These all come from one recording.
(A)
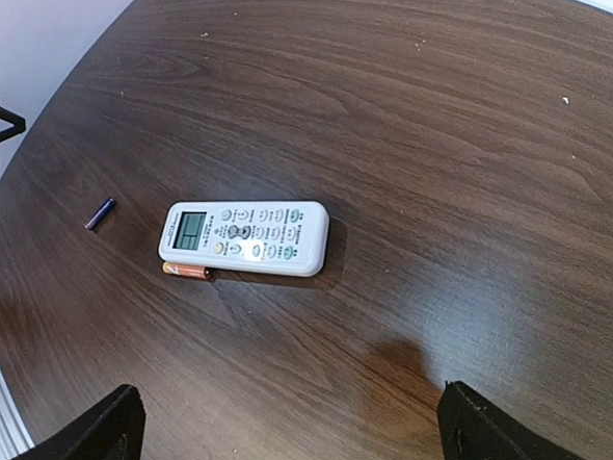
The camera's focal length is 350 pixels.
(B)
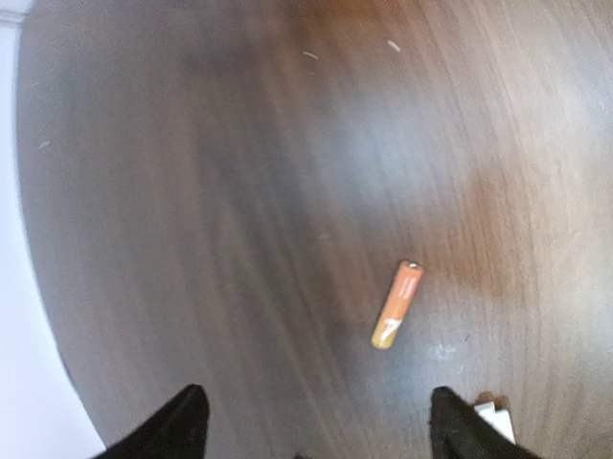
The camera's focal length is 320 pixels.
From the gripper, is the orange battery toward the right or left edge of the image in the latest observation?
right
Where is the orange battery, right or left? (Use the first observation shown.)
left
